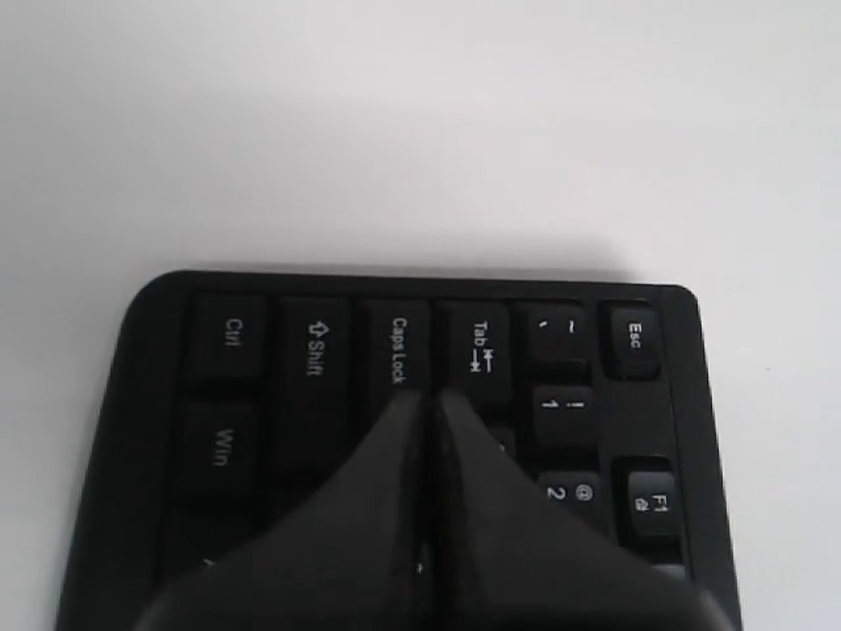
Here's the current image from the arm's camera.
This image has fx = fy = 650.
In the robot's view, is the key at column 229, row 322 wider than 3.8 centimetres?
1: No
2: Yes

1

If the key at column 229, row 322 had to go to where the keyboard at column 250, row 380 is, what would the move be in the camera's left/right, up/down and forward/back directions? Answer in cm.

Right 0.6 centimetres, down 1.3 centimetres and back 0.4 centimetres

